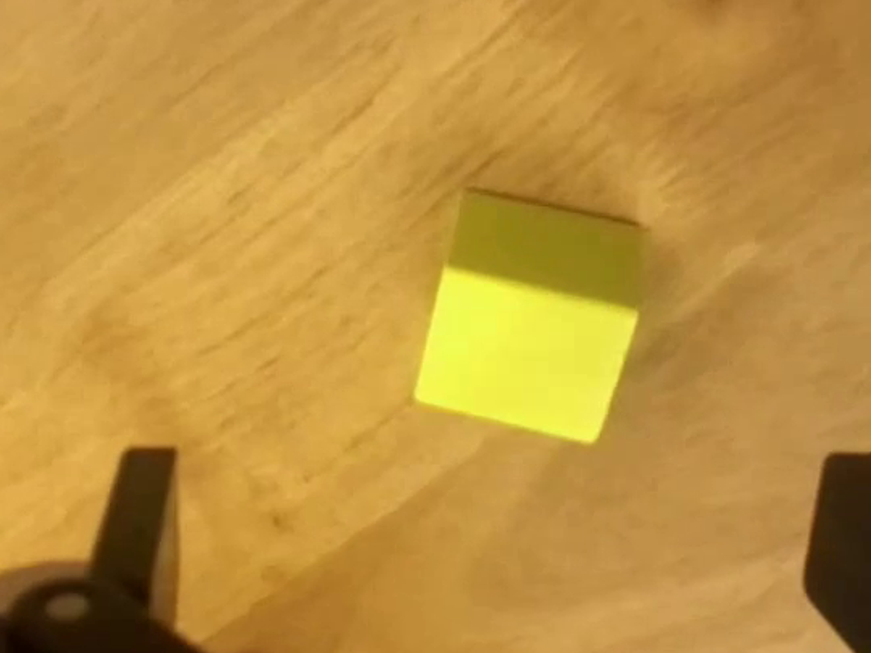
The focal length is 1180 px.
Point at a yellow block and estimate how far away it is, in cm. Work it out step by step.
Position in the image: (531, 323)
Opposite edges: (508, 425), (560, 207)
Size in pixels = √((560 - 508)² + (425 - 207)²) = 224 px
Actual size ≈ 4.3 cm
Distance from the camera = focal length · actual size / size in pixels = 1180 · 4.3 / 224 = 22.7 cm
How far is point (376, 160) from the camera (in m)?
0.23
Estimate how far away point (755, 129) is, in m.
0.21
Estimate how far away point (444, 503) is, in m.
0.27
